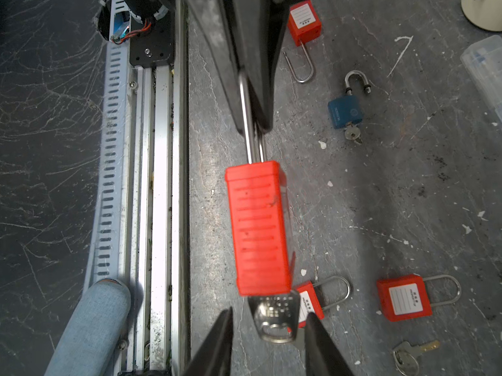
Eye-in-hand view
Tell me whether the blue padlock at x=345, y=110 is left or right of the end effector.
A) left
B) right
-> B)
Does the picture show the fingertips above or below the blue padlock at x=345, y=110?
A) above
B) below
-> B)
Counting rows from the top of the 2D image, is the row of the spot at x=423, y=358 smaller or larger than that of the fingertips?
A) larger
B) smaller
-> A)
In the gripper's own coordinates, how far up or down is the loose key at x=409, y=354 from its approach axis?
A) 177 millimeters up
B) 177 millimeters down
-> B)
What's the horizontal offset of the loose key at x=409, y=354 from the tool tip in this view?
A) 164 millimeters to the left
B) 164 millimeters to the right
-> B)
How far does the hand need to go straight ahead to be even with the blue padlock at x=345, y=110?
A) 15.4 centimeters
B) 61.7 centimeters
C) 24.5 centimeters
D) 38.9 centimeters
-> C)
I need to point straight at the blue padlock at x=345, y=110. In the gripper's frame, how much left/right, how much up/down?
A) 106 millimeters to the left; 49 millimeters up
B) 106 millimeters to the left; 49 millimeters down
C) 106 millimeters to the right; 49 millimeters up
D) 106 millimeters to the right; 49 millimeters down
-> C)
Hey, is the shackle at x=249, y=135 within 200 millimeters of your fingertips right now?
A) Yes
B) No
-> A)
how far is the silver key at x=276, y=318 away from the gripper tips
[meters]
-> 0.010 meters
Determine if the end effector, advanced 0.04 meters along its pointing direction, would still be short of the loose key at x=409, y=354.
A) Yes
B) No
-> A)
